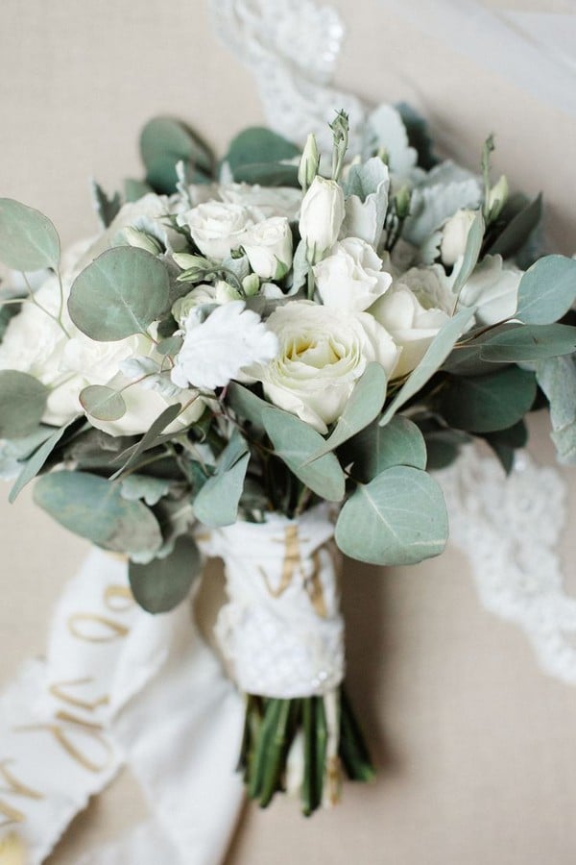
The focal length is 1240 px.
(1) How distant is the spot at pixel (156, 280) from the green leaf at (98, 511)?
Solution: 0.169 m
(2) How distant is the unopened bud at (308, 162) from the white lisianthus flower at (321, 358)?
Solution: 0.094 m
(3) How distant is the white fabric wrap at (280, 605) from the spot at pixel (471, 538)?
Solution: 0.160 m
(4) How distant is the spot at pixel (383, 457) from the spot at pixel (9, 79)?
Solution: 0.356 m
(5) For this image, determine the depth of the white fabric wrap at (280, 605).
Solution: 0.756 m or so.
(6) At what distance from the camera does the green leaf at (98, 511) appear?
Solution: It's 0.694 m away.
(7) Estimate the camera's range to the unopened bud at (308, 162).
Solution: 0.593 m.
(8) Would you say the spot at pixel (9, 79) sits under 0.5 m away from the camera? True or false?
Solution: false
